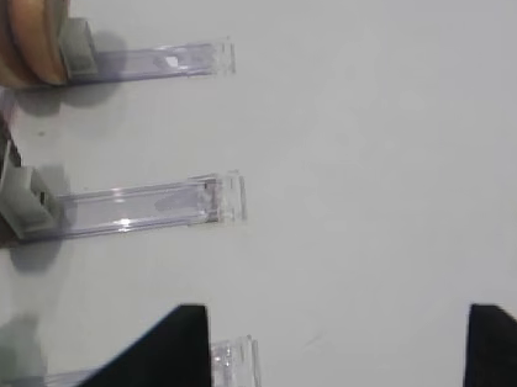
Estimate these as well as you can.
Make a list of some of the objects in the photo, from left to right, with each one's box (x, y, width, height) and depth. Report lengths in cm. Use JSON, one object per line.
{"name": "clear plastic strip", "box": [25, 173, 221, 69], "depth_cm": 40.6}
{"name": "clear plastic strip", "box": [70, 41, 164, 44], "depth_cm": 49.3}

